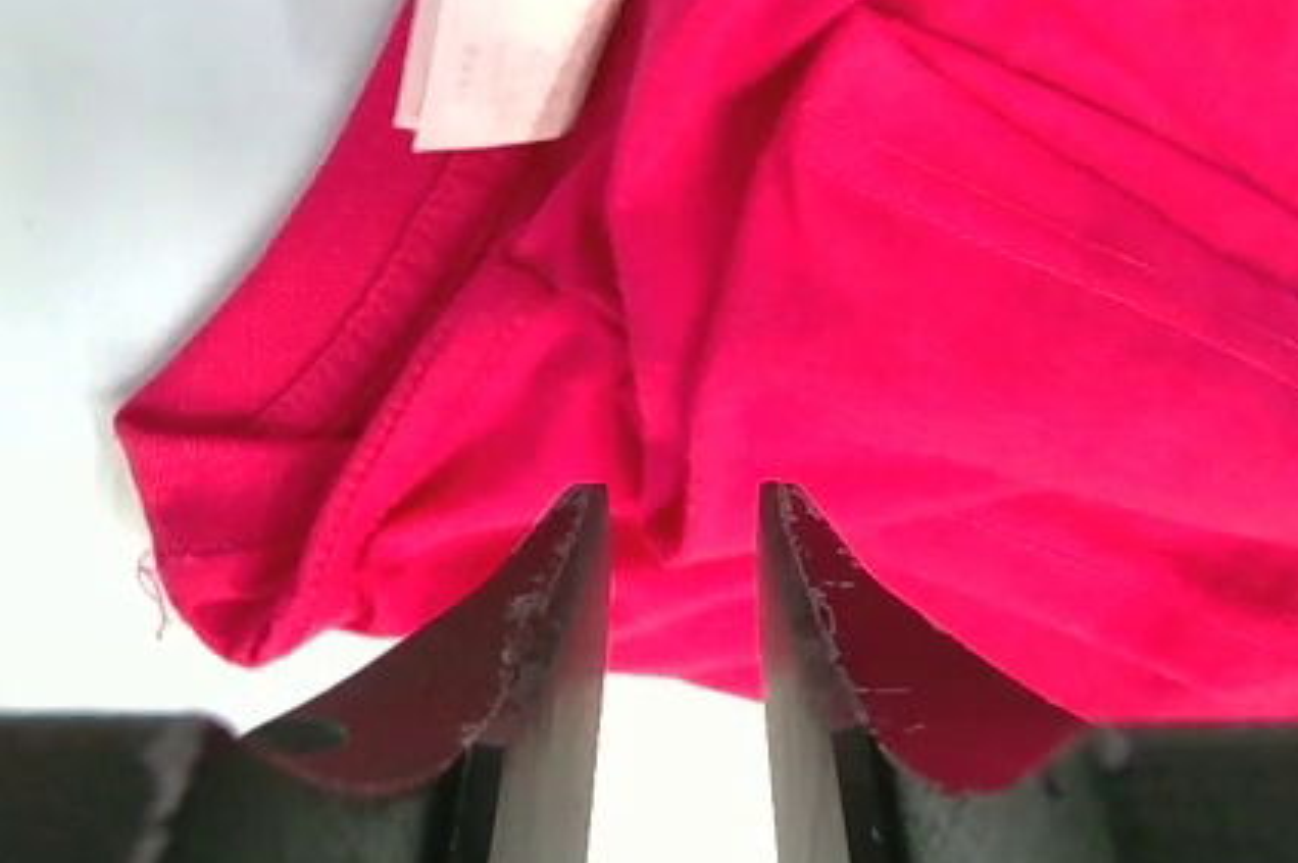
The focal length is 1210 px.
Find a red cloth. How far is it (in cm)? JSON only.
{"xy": [1106, 163], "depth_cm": 18.4}
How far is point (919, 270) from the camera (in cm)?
17.3
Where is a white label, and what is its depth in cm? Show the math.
Position in the image: (503, 56)
Endpoints: (409, 57), (599, 60)
Size in the image = sqrt((599 - 409)**2 + (60 - 57)**2) = 190 px
Physical size ~ 2.7 cm
Distance = focal length * physical size / size in the image = 1210 * 2.7 / 190 = 17.2 cm
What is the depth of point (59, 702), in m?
0.21
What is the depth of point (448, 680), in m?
0.09
